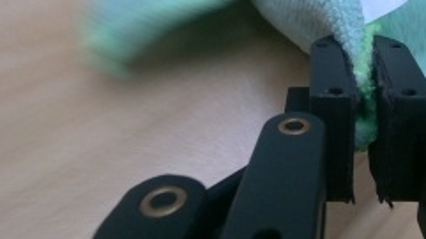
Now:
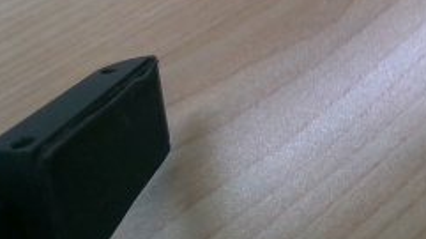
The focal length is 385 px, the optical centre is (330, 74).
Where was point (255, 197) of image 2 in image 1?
out of view
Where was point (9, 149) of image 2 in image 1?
on the gripper
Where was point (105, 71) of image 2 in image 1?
on the gripper
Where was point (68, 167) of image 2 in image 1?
on the gripper
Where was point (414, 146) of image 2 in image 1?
out of view
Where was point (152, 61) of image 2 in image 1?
on the gripper
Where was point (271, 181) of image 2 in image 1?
out of view
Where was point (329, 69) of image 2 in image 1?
out of view
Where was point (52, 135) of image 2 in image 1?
on the gripper
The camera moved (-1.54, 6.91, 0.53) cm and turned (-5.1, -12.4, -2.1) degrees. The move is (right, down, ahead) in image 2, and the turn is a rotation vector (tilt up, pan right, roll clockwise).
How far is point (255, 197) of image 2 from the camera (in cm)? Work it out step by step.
In image 1: out of view, so can't triangulate
Estimated depth ≈ 9.8 cm
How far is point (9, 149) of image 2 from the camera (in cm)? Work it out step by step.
In image 1: it moves with the camera, so can't triangulate
Estimated depth ≈ 5.1 cm
